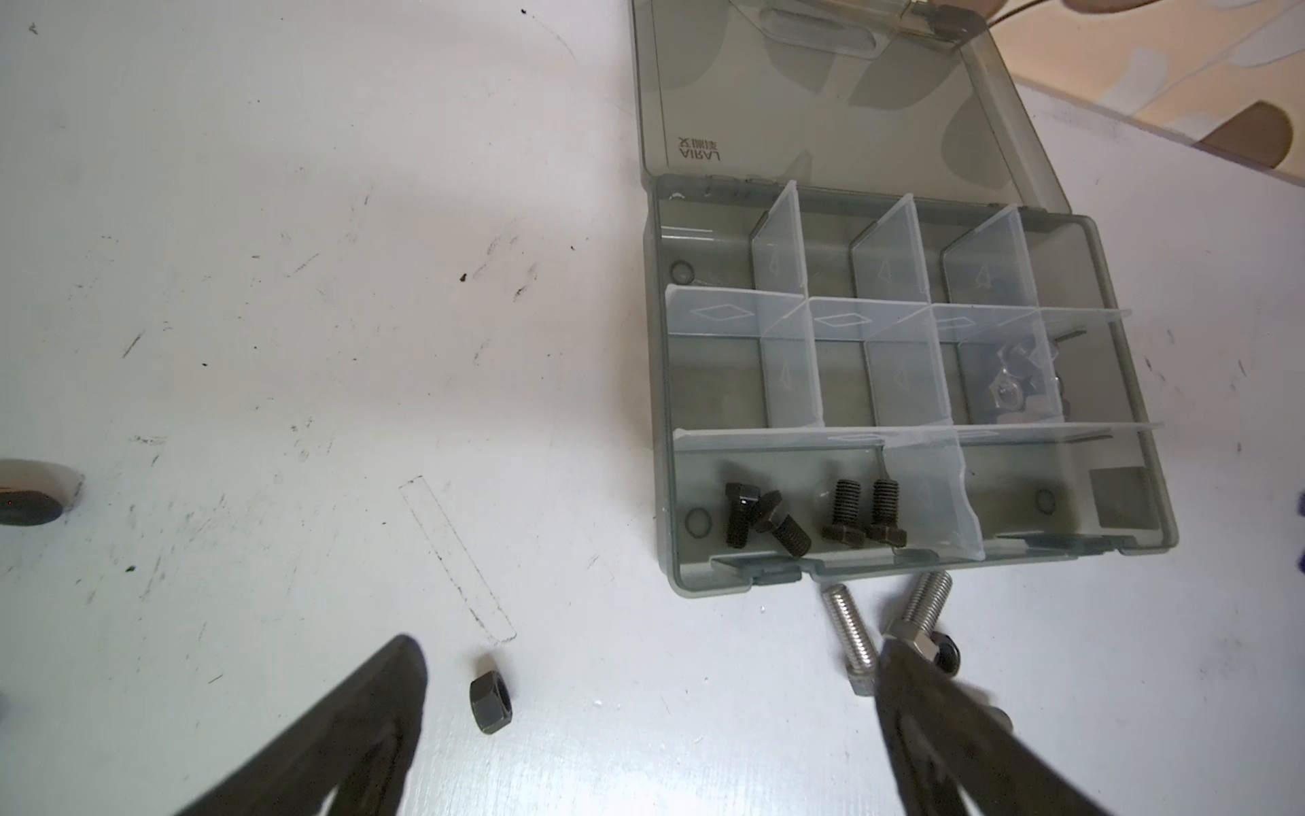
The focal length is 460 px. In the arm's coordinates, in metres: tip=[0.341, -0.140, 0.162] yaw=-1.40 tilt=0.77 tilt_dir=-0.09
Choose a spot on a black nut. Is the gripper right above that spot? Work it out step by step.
Black nut: at (491, 704)
Spot straight below the gripper: (580, 591)
Offset right in the image ≈ -0.040 m
Offset up in the image ≈ -0.041 m
Image right, in the arm's axes = (cos(yaw), sin(yaw)) = (cos(-1.40), sin(-1.40)) = (0.170, -0.985)
Image up, in the arm's axes = (-sin(yaw), cos(yaw)) = (0.985, 0.170)
Move = offset right × image right + offset up × image up = -0.040 × (0.170, -0.985) + (-0.041) × (0.985, 0.170) = (-0.047, 0.032) m
New position = tip + move = (0.341, -0.140) + (-0.047, 0.032) = (0.294, -0.108) m
Distance to move = √((-0.047)² + 0.032²) = 0.057 m
Lined up (within 0.02 m)? 0.057 ≥ 0.02, so no
